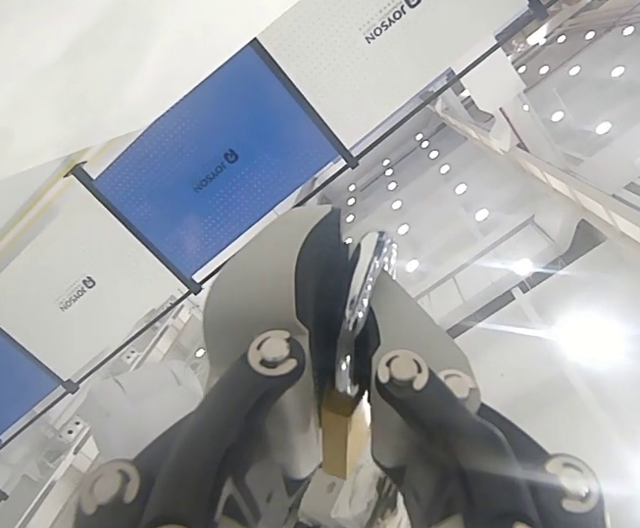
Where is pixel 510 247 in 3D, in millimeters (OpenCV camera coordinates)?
(3446, -302, 8251)

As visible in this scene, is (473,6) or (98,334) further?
(98,334)

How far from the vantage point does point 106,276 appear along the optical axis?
364.1cm

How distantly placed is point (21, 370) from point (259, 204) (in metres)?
2.614

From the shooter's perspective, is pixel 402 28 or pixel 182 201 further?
pixel 182 201

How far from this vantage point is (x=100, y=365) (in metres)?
4.012

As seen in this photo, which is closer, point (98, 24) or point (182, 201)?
point (98, 24)

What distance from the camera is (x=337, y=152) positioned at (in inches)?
121.79

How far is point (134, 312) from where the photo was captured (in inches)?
147.58

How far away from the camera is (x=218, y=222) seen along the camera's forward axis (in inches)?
133.07

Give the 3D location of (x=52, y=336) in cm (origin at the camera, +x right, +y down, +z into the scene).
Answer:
(-216.2, 58.6, 391.1)

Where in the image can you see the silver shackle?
[362,283]

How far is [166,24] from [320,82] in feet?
9.187

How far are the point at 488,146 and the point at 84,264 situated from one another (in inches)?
277.85

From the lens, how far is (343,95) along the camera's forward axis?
294.3 centimetres

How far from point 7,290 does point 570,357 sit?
7.671 m

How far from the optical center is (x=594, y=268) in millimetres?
7308

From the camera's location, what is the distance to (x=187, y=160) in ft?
10.550
